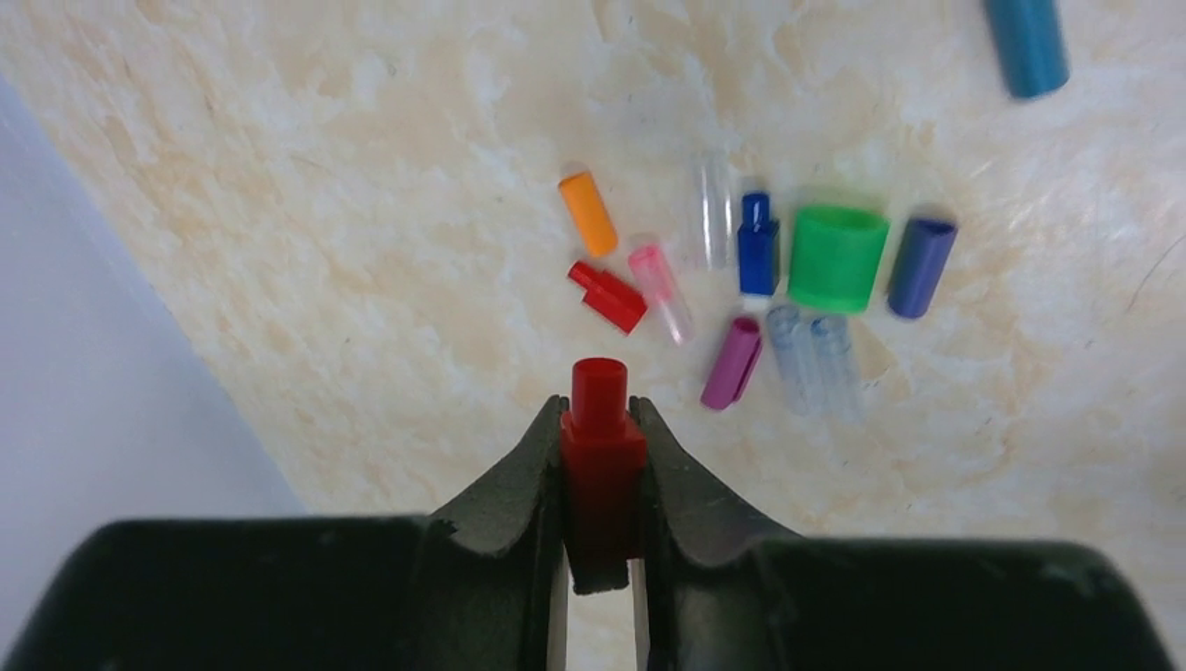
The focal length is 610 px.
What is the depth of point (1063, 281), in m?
0.172
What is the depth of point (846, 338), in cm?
20.6
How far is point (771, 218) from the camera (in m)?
0.199
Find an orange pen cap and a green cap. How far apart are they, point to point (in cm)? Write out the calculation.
Orange pen cap: at (578, 188), depth ≈ 21.7 cm
Green cap: at (842, 234), depth ≈ 17.9 cm
Offset in the image plane ≈ 8.3 cm
Depth offset = 21.7 − 17.9 = 3.8 cm
Distance = √(offset in the image plane² + depth offset²) = √(8.3² + 3.8²) = 9.1 cm
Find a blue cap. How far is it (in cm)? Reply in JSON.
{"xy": [1035, 69], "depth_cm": 14.2}
